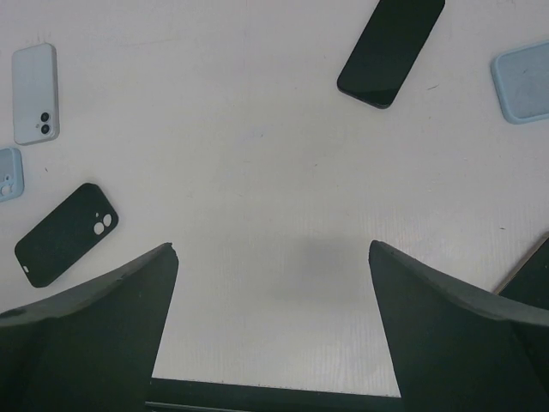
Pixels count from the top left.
the camera and the white phone located at (36, 93) less than 1000 millimeters apart?
Answer: yes
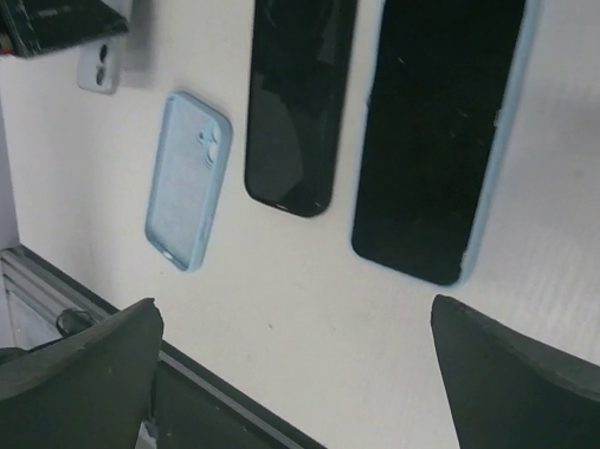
the camera and the case located at (188, 181) less than 900 millimeters apart?
Answer: yes
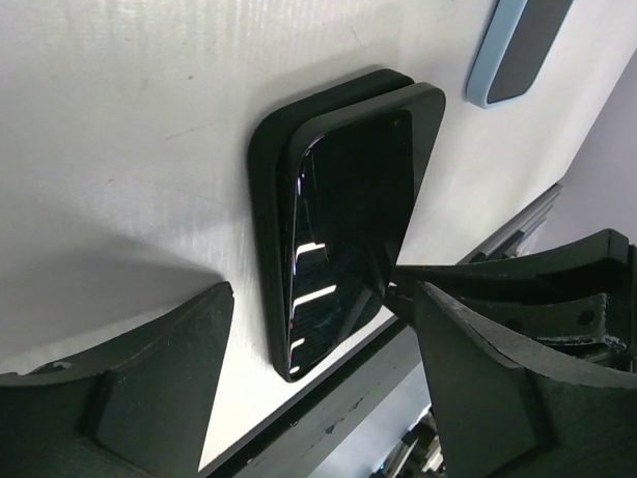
the camera and the pale blue case located at (515, 39) less than 130 millimeters apart?
Answer: no
